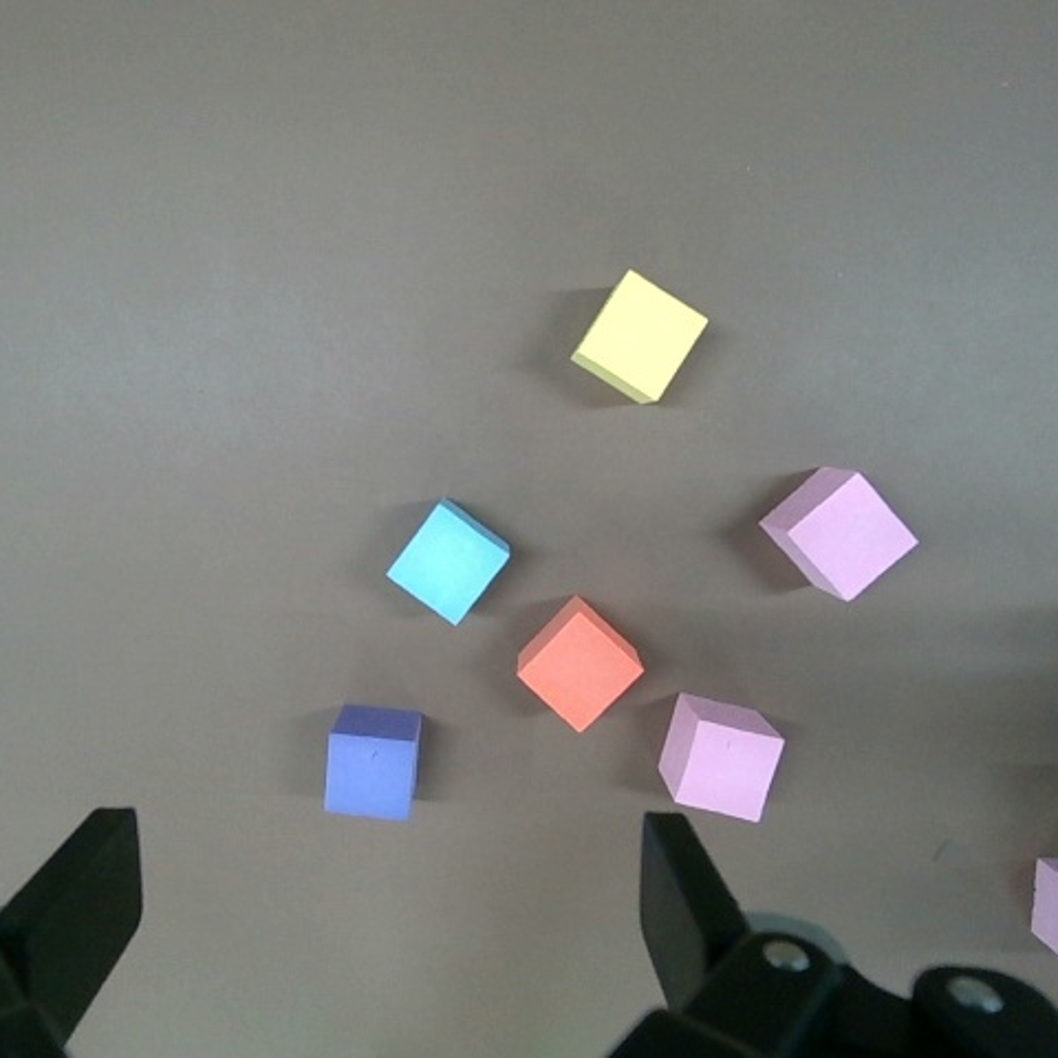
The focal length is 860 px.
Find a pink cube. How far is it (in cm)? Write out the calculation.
Position in the image: (724, 748)
Edges: (666, 744), (775, 771)
Size in the image = √((775 − 666)² + (771 − 744)²) = 112 px
Physical size ≈ 7.5 cm
Distance = focal length × physical size ÷ size in the image = 860 × 7.5 ÷ 112 = 57.6 cm
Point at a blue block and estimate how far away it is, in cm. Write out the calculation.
Position in the image: (452, 556)
Edges: (422, 600), (478, 523)
Size in the image = √((478 − 422)² + (600 − 523)²) = 95 px
Physical size ≈ 6.4 cm
Distance = focal length × physical size ÷ size in the image = 860 × 6.4 ÷ 95 = 57.9 cm
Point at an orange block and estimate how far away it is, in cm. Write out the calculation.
Position in the image: (576, 662)
Edges: (545, 700), (614, 628)
Size in the image = √((614 − 545)² + (700 − 628)²) = 100 px
Physical size ≈ 6.8 cm
Distance = focal length × physical size ÷ size in the image = 860 × 6.8 ÷ 100 = 58.5 cm
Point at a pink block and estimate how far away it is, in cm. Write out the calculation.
Position in the image: (836, 527)
Edges: (800, 488), (878, 575)
Size in the image = √((878 − 800)² + (575 − 488)²) = 117 px
Physical size ≈ 7.6 cm
Distance = focal length × physical size ÷ size in the image = 860 × 7.6 ÷ 117 = 55.9 cm
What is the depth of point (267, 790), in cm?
66.7
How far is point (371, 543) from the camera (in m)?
0.635
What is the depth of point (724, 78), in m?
0.577
